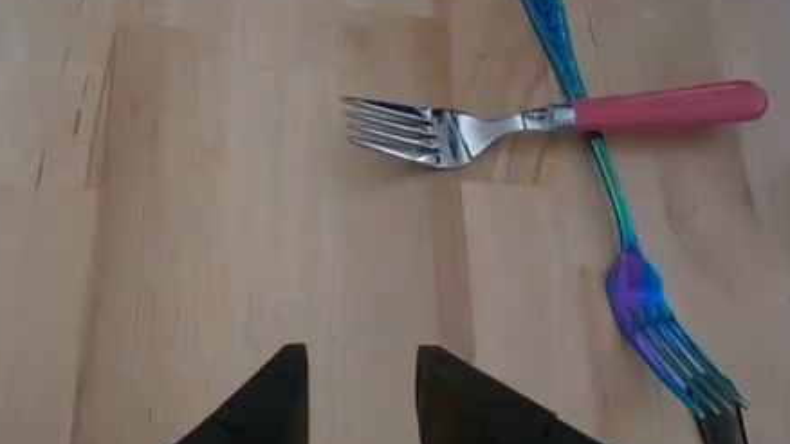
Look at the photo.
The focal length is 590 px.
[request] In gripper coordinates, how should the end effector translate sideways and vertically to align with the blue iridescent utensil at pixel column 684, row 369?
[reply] To center the blue iridescent utensil at pixel column 684, row 369 on the tool axis, the gripper moves 5 inches to the right and 2 inches down.
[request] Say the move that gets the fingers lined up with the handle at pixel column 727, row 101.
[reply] About 6 inches to the right and 2 inches up.
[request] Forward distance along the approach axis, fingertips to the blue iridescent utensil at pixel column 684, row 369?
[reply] Roughly 4 inches ahead of the tips.
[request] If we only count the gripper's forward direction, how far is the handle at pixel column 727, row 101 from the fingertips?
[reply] Approx. 6 inches.
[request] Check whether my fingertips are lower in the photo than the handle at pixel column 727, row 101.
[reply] Yes.
